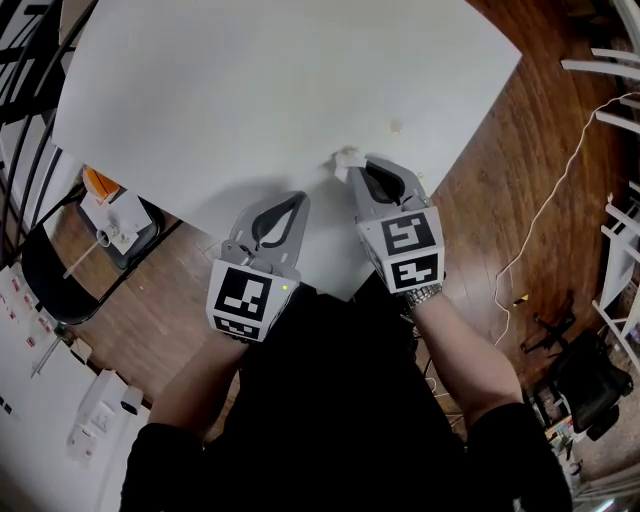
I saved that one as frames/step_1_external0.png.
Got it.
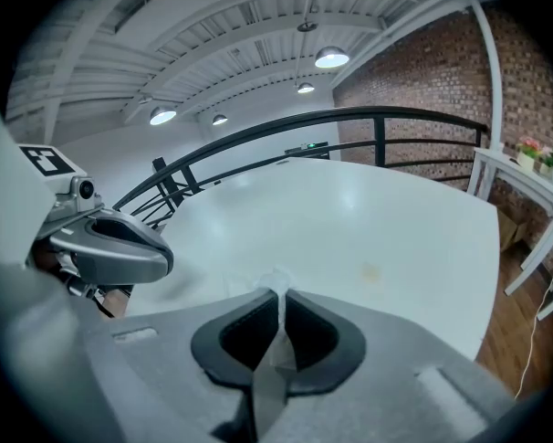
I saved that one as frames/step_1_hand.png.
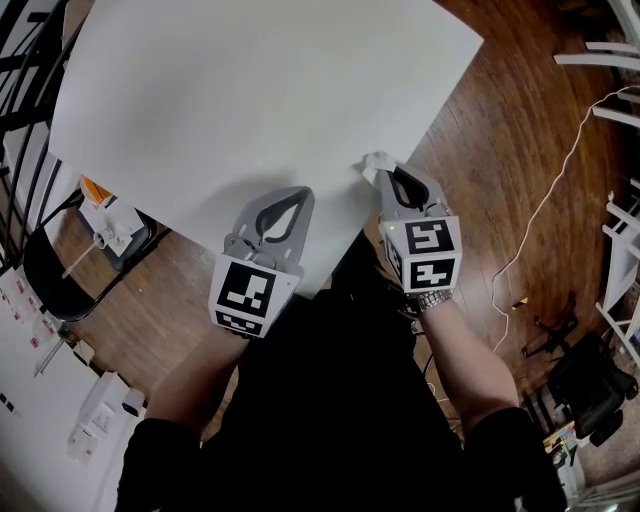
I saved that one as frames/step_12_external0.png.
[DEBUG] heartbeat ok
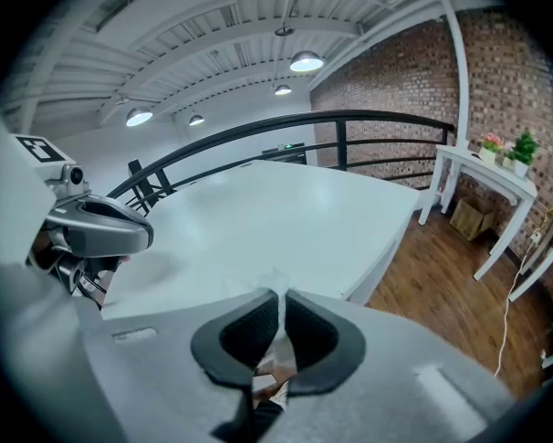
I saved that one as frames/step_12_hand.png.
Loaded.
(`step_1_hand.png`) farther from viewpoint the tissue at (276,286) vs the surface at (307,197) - The surface at (307,197).
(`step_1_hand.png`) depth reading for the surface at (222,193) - 0.49 m.
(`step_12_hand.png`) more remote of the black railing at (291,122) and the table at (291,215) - The black railing.
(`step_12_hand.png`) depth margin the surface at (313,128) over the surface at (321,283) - 4.75 m.
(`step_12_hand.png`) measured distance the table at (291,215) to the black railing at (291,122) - 0.86 m.
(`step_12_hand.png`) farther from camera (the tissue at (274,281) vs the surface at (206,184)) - The surface at (206,184).
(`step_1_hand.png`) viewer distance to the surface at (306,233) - 0.18 m.
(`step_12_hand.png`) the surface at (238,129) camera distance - 0.79 m.
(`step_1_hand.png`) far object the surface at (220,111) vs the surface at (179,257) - The surface at (220,111).
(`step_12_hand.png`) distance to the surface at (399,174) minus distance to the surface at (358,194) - 1.65 m.
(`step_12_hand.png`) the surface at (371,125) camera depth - 2.12 m.
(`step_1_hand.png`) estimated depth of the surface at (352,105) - 3.09 m.
